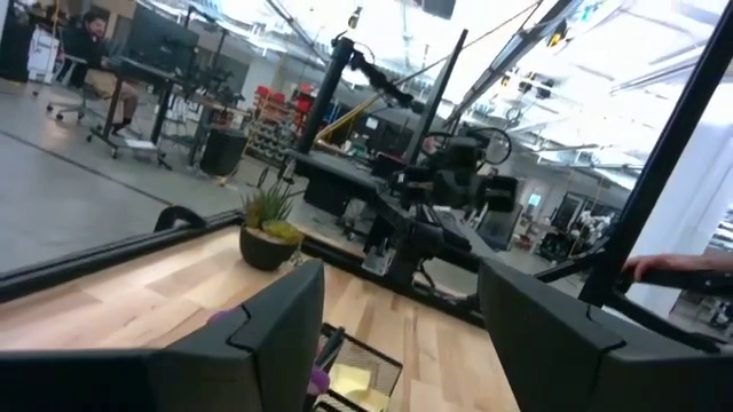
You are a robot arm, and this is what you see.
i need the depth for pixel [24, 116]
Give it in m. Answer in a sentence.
The distance between the lens and pixel [24, 116] is 3.076 m.
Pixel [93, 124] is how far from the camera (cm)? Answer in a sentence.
Pixel [93, 124] is at a depth of 351.5 cm.
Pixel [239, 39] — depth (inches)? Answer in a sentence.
In camera coordinates, pixel [239, 39] has a depth of 150.3 in.
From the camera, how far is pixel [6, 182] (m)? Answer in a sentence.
The camera sees pixel [6, 182] at a depth of 2.041 m.
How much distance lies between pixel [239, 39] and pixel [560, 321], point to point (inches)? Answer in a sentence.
Taking depth into account, pixel [239, 39] and pixel [560, 321] are 172.2 in apart.
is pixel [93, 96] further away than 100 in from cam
yes
